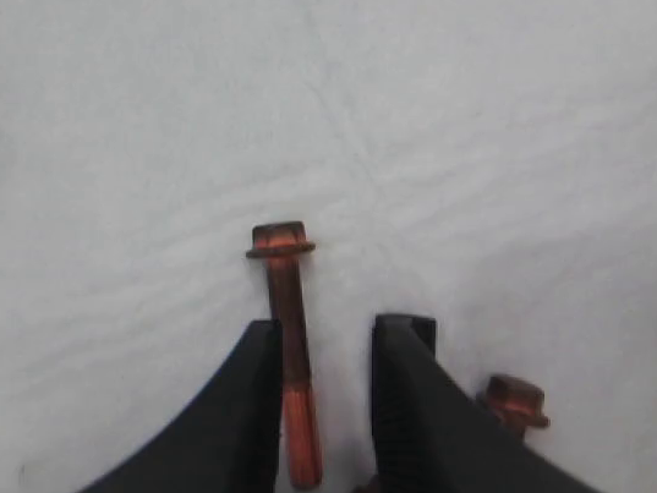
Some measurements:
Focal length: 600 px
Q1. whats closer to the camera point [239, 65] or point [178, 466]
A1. Point [178, 466].

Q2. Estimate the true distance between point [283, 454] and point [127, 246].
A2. ~74 mm.

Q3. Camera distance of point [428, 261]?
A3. ~178 mm.

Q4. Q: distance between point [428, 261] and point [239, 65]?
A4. ~82 mm.

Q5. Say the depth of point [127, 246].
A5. ~175 mm.

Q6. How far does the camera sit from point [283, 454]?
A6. ~174 mm.

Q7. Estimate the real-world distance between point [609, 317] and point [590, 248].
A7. ~21 mm.

